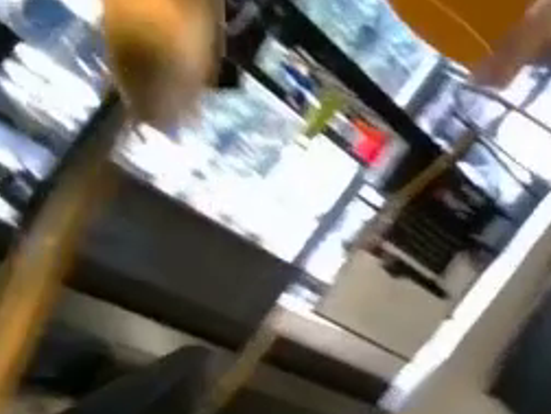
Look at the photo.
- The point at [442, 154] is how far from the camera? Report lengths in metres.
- Around 2.40 m
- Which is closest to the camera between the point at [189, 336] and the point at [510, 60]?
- The point at [510, 60]
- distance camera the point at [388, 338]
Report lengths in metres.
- Around 4.70 m
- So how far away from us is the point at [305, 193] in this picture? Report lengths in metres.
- Around 4.36 m
